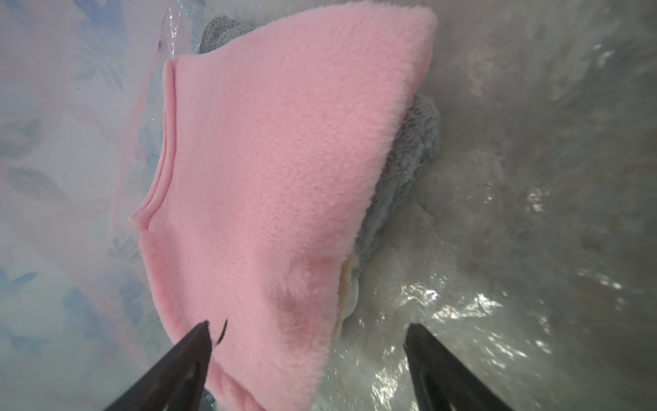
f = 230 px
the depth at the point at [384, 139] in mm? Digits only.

87

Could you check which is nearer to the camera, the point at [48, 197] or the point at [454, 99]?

point at [454, 99]

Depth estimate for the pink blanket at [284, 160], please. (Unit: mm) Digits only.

116

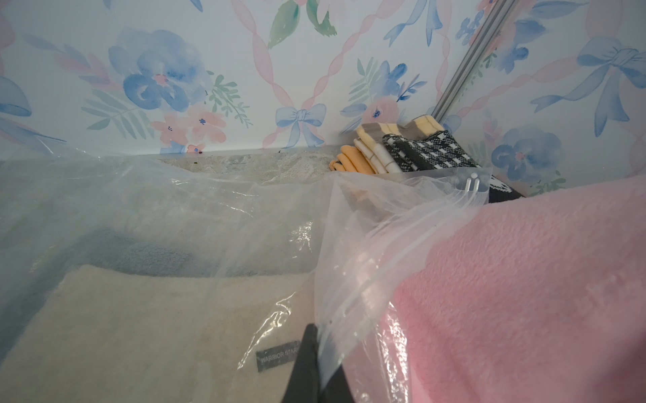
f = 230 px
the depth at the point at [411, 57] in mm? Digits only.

617

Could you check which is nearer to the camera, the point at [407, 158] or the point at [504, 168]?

point at [407, 158]

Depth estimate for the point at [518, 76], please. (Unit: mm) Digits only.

603

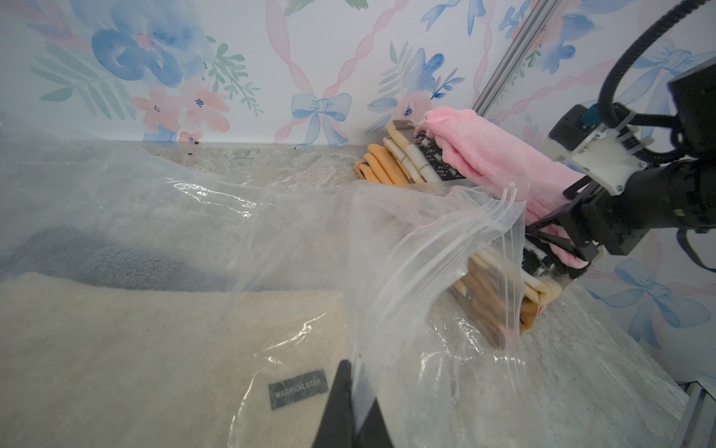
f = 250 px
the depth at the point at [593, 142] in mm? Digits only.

264

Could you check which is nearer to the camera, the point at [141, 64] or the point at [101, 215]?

point at [101, 215]

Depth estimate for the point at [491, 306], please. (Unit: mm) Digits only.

383

